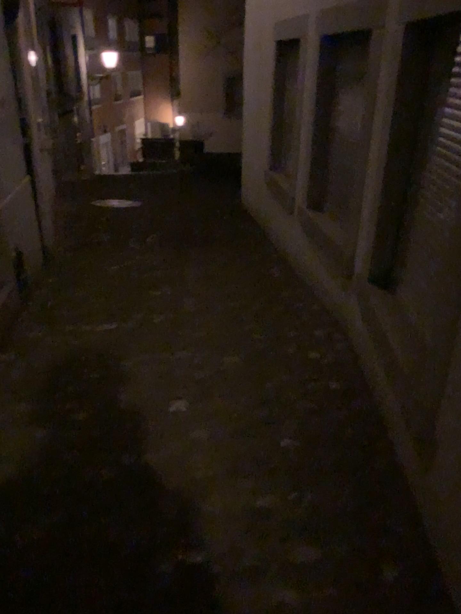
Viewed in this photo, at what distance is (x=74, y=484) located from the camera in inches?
73.4

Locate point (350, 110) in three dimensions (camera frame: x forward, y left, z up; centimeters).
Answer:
(313, -75, 119)

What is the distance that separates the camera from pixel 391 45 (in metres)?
2.18

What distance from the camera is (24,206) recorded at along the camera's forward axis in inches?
140

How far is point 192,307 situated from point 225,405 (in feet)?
4.22

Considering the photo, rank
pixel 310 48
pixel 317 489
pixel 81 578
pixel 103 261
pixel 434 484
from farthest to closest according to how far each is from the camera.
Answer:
1. pixel 103 261
2. pixel 310 48
3. pixel 317 489
4. pixel 434 484
5. pixel 81 578

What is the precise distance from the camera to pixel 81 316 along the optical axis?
334 cm

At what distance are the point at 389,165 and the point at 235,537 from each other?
173 centimetres

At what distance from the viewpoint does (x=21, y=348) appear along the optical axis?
2.91m

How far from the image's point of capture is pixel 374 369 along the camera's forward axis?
7.61ft

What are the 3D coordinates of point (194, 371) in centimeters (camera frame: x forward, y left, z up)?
(267, 19, -38)

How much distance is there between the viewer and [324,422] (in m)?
2.24

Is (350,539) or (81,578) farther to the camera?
(350,539)

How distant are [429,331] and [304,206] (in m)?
2.14

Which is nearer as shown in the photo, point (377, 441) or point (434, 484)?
point (434, 484)

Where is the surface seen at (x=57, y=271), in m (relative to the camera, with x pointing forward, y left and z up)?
(4.17, 1.43, 0.24)

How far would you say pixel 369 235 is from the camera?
2.50 meters

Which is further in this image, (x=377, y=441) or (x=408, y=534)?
(x=377, y=441)

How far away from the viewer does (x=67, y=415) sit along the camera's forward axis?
7.48 ft

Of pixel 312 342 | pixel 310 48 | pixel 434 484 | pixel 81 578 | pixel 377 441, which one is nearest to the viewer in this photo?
pixel 81 578

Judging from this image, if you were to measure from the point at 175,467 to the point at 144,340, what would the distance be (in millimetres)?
1177

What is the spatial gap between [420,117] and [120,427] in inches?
72.7

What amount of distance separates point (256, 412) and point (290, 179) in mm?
2621
